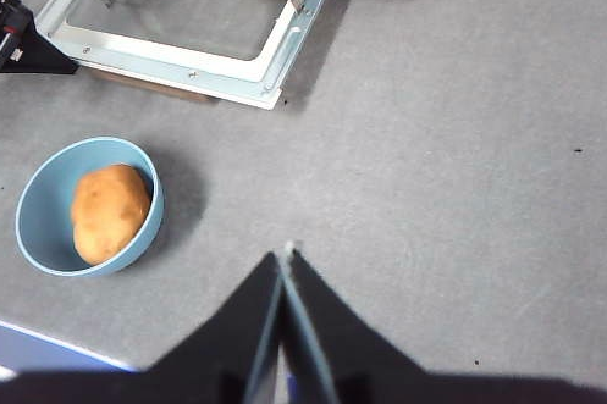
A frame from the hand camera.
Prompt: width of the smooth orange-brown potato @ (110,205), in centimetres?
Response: 6.3cm

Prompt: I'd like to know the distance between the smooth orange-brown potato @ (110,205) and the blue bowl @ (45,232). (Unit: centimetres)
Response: 7.3cm

